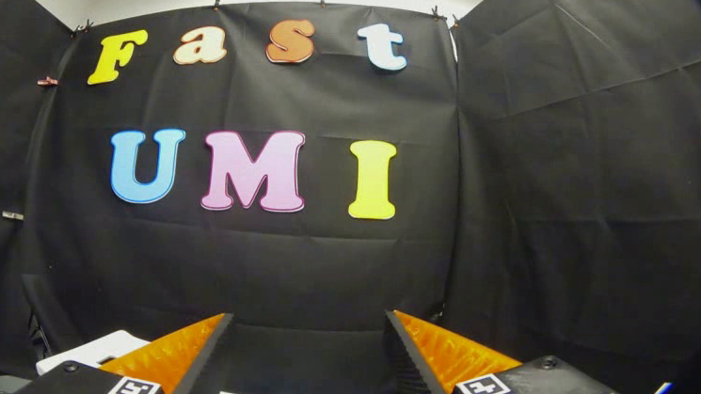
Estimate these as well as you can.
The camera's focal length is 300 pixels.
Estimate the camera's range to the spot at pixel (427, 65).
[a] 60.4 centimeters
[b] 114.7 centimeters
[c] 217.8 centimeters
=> b
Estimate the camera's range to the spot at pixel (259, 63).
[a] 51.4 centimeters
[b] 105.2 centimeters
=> b
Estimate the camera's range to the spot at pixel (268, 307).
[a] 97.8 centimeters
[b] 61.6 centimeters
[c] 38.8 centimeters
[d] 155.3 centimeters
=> a
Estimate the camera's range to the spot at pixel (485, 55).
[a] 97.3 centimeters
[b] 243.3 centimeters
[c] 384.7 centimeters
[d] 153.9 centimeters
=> a
